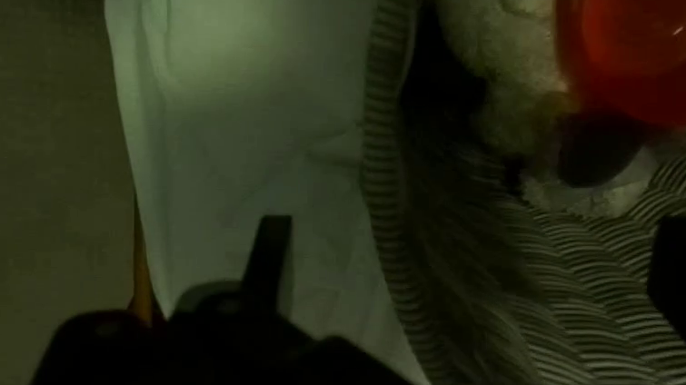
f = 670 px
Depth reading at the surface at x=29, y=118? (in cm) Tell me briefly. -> About 113.5 centimeters.
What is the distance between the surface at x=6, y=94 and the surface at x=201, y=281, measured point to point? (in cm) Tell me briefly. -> Around 82.9 centimeters.
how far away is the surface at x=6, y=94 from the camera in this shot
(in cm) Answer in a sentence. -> That's 112.0 centimeters.
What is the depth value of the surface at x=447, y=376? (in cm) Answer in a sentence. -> The depth is 18.0 centimeters.
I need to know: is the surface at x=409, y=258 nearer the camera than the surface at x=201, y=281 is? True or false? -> true
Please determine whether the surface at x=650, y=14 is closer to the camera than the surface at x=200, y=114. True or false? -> true
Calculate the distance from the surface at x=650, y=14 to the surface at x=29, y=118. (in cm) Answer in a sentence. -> That's roughly 104.8 centimeters.
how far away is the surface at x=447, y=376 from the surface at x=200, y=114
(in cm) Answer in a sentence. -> I'd say 31.6 centimeters.
